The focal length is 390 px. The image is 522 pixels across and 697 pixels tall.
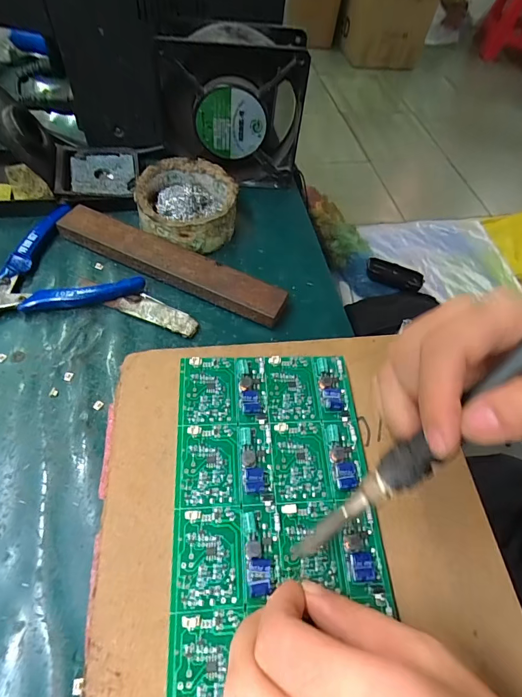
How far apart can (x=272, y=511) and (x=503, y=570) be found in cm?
13.0

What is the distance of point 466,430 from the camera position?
16.4 cm

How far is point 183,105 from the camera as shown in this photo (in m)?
0.339

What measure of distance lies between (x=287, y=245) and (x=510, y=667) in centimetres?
31.7

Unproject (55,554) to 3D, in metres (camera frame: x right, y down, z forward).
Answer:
(-0.112, 0.112, 0.213)

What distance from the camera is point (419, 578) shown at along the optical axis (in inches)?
8.19

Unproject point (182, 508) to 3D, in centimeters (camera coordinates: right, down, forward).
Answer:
(-4.1, 8.4, 20.5)

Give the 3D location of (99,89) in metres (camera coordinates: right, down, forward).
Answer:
(-0.148, -0.236, 0.359)

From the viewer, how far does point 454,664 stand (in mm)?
141

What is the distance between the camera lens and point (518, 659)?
7.57 inches

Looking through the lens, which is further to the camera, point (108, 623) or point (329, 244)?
point (329, 244)

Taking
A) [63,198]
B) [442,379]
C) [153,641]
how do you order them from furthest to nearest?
[63,198]
[153,641]
[442,379]

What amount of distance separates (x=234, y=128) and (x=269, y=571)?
13.70 inches

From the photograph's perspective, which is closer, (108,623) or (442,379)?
(442,379)

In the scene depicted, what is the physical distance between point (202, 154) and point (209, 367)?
23.5 cm

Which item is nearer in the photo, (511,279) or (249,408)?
(249,408)

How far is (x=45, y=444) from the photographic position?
9.58 inches

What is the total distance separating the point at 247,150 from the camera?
1.220ft

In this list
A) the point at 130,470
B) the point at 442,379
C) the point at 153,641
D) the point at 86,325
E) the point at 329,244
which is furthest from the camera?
the point at 329,244

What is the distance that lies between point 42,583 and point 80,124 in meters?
0.394

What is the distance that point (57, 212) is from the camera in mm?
334

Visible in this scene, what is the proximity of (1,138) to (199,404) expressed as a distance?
10.31 inches

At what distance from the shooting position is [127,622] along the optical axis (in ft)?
0.612
